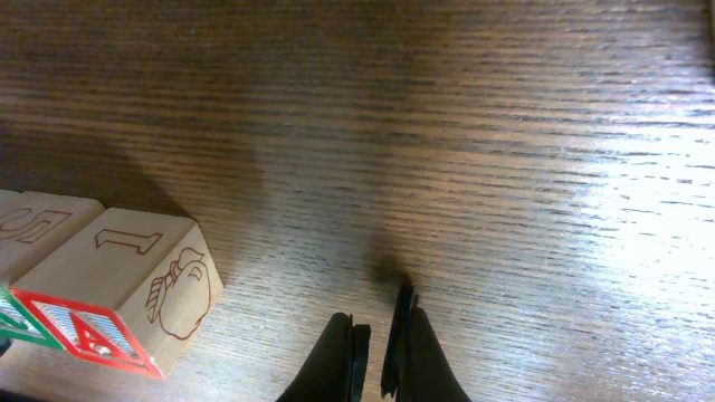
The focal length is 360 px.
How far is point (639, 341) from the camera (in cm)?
8.5
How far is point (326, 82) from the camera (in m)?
0.066
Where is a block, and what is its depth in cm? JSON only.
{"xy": [123, 290], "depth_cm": 8.0}
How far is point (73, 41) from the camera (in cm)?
7.4
